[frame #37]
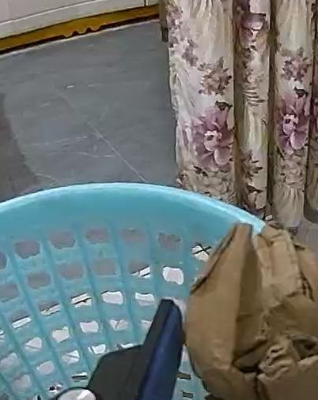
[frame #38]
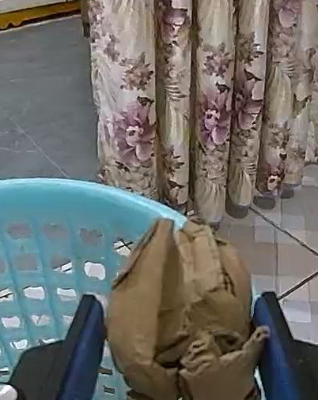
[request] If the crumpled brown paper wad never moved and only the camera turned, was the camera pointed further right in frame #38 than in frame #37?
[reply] yes
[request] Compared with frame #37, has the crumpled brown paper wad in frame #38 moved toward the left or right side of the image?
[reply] left
